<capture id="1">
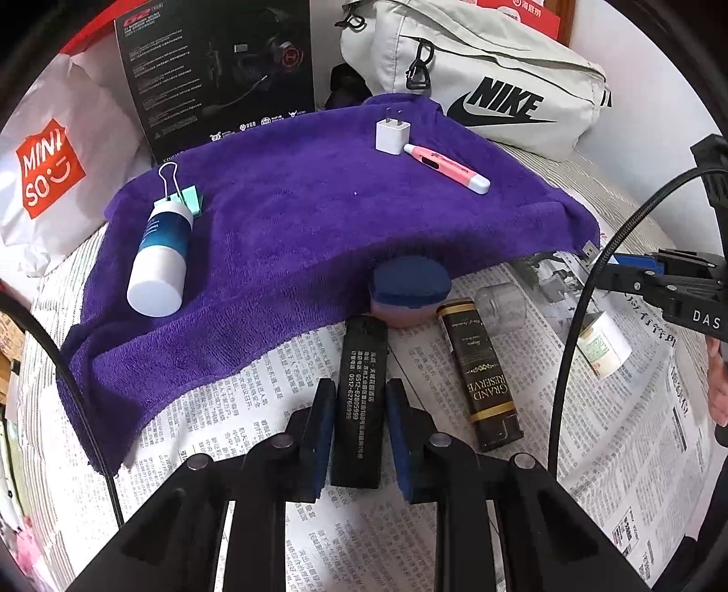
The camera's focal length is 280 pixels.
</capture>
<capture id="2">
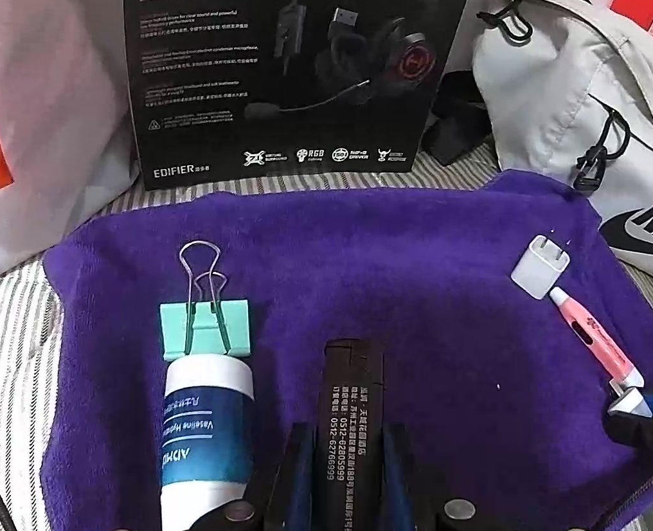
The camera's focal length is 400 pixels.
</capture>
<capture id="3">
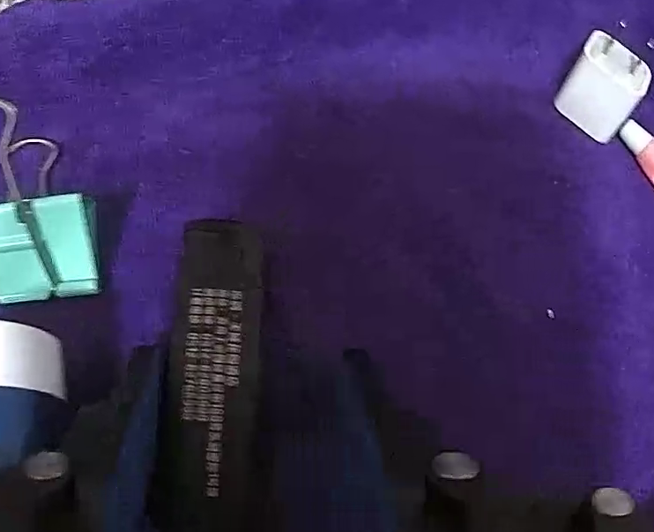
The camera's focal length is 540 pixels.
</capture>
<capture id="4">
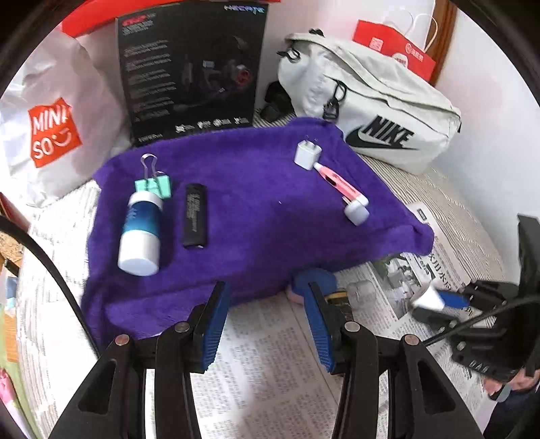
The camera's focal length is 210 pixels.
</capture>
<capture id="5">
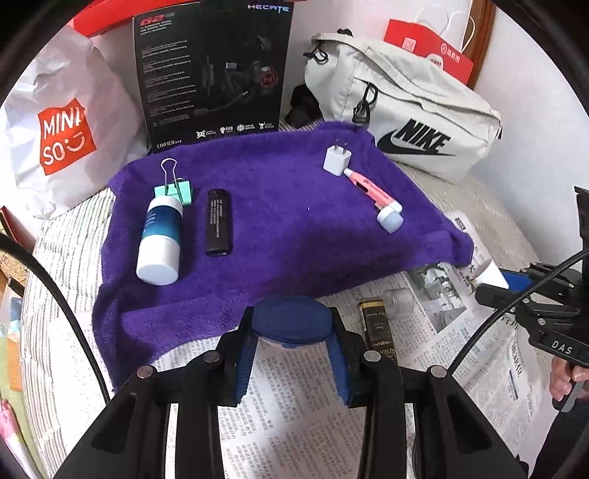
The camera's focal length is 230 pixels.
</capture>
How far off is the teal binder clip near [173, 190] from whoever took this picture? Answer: 8.2 inches
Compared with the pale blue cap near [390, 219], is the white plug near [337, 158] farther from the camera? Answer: yes
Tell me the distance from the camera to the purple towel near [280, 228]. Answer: 8.4 inches
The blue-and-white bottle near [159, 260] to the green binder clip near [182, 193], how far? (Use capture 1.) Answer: 3.6 inches
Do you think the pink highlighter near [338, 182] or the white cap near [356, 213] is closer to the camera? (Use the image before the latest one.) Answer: the white cap
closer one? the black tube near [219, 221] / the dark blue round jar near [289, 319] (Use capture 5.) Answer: the dark blue round jar
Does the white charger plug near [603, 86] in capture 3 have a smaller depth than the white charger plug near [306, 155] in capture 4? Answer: yes
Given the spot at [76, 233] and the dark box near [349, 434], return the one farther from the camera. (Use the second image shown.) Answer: the spot at [76, 233]
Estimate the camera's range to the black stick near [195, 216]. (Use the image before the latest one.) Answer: 7.6 inches
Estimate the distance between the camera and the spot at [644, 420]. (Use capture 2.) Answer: 5.7 inches
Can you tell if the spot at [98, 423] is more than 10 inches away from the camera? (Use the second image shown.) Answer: no
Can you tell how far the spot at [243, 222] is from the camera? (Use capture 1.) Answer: 7.0 inches
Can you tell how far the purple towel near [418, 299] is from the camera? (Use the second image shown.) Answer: 8.4 inches
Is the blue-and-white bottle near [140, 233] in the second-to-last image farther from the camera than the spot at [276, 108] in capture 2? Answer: no
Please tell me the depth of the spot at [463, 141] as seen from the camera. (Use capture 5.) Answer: 10.0 inches
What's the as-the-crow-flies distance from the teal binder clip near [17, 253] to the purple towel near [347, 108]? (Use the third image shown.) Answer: 4.3 inches
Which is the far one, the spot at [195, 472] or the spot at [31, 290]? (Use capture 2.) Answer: the spot at [31, 290]
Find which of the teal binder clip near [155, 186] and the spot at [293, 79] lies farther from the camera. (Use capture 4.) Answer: the spot at [293, 79]
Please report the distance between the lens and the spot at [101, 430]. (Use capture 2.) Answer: 4.7 inches
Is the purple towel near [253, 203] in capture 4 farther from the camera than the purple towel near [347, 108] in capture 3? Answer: yes
